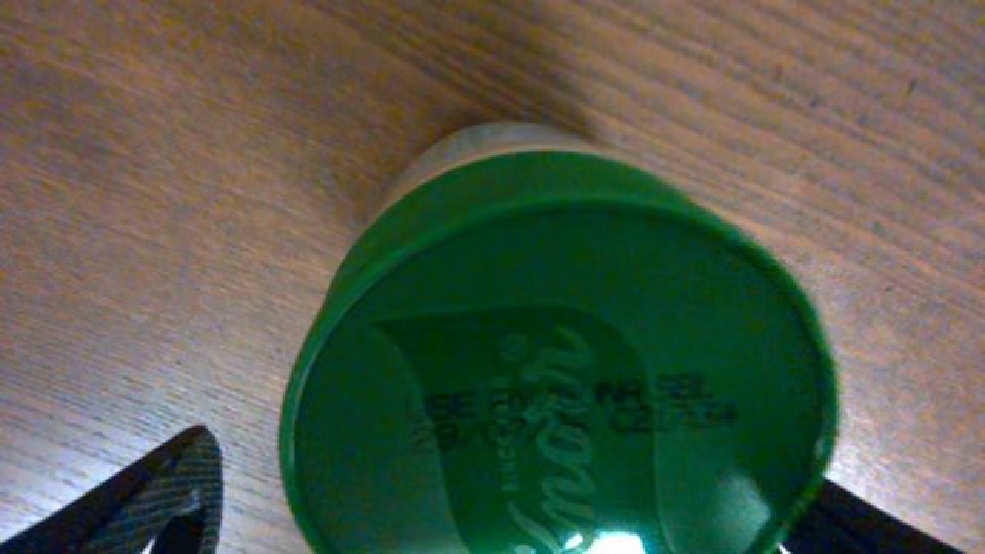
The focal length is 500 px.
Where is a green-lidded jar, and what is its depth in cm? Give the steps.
Position in the image: (562, 385)
Edges: (307, 338), (822, 338)
Span in the image = 822 - 307 = 515 px
Physical span ~ 6.4 cm
Distance = focal length * physical span / span in the image = 500 * 6.4 / 515 = 6.2 cm
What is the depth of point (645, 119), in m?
0.126
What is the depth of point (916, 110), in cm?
12.8
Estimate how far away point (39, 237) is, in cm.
12.8
